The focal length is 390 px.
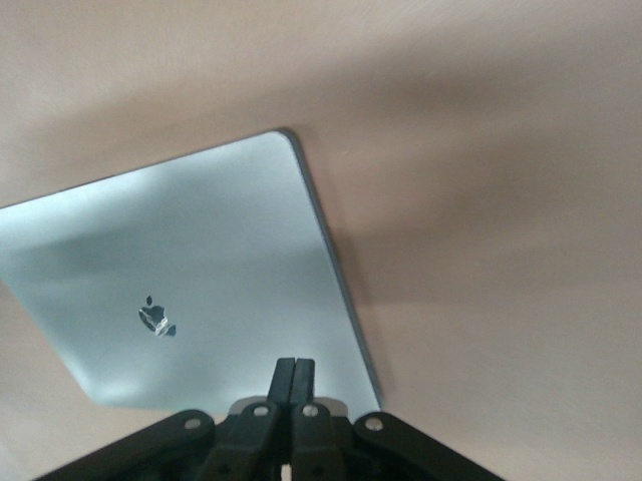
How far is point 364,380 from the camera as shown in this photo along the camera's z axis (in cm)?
26.1

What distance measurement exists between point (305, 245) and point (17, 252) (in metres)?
0.25

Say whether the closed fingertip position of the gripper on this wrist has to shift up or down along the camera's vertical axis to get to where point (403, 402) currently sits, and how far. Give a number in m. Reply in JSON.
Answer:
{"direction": "down", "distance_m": 0.052}

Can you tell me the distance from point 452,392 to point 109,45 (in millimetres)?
289

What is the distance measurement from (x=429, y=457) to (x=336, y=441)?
0.03 meters

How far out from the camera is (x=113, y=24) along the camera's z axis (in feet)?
0.66

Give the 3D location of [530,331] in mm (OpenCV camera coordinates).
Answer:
(115, 50, 215)

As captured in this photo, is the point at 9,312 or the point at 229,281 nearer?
the point at 229,281

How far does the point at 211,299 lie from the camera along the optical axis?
0.874 feet

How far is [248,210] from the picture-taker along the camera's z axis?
22.2cm

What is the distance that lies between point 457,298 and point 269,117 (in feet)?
0.47

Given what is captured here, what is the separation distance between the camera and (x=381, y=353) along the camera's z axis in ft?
0.83

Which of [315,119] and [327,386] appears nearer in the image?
[315,119]

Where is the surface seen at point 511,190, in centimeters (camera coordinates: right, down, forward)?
(8.9, -2.4, 18.3)

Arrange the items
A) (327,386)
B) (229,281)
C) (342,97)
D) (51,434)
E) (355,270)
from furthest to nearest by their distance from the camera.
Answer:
(51,434) > (327,386) > (229,281) > (355,270) > (342,97)

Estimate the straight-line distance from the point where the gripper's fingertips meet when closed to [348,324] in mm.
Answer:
82

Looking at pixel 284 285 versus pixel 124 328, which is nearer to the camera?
pixel 284 285

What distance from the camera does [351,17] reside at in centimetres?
16.9

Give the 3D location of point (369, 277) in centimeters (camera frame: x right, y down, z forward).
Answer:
(2.7, 2.1, 22.9)

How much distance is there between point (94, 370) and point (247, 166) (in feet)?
0.91

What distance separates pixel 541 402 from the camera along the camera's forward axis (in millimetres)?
235

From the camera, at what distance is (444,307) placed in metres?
0.22

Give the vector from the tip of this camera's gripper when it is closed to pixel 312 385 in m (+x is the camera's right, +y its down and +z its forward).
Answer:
(0.007, -0.008, -0.025)

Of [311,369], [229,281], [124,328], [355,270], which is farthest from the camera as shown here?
[124,328]

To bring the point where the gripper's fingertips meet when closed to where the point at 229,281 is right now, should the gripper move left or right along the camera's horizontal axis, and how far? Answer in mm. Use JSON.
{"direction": "left", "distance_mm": 51}

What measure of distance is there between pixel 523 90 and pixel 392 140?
59mm

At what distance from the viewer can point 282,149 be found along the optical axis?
0.20 meters
